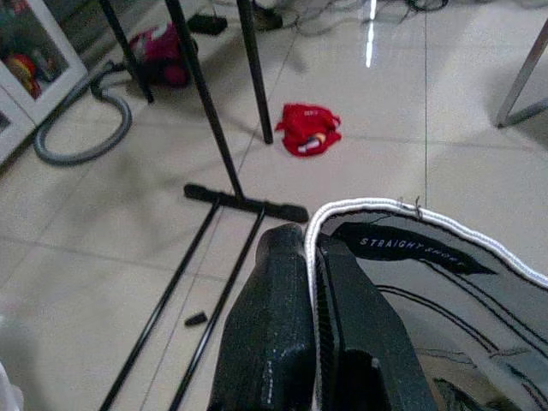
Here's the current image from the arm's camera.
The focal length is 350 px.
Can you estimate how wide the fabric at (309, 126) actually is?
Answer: Width-wise, the fabric at (309, 126) comes in at 8 inches.
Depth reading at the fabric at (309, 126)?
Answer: From the lens, the fabric at (309, 126) is about 44 inches away.
